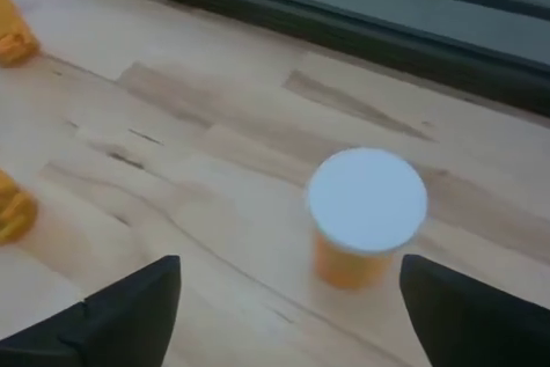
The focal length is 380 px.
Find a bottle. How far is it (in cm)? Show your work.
Pixel: (365, 230)
Edge pixels: (314, 224), (426, 210)
Span in the image = sqrt((426 - 314)**2 + (224 - 210)**2) = 113 px
True span ~ 4.1 cm
Depth = focal length * true span / span in the image = 380 * 4.1 / 113 = 13.8 cm
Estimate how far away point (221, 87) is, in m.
0.268
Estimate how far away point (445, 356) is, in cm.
8.6
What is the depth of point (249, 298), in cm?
19.7
